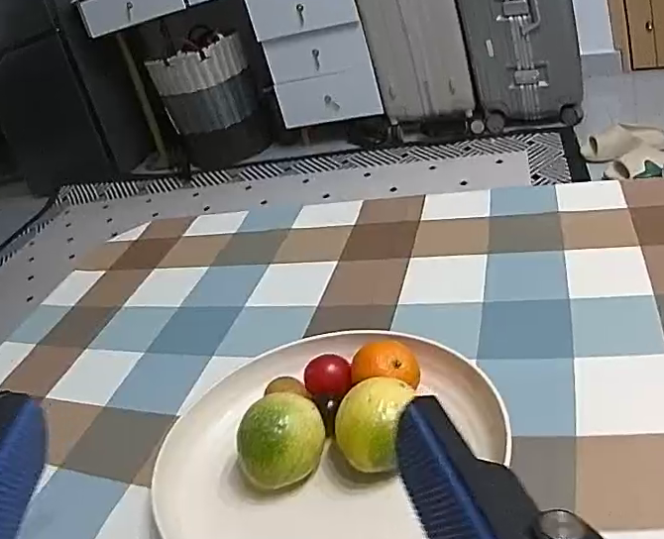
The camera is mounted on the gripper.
Need depth of the point at x=657, y=264 from the camera. (in cm)
42.4cm
In this image, is the point at x=25, y=210 over 300cm away from the camera? Answer yes or no.
no
Which is nearer to us in this shot, the point at x=331, y=122 or the point at x=659, y=269?
the point at x=659, y=269
Please estimate how far the point at x=25, y=210 lies from the point at x=564, y=78. (in cm)
211.5cm
i need the depth for the point at x=355, y=450
(in cm)
30.3cm
Given 400cm, is the point at x=564, y=78 nearer the camera than that? Answer yes or no.
yes
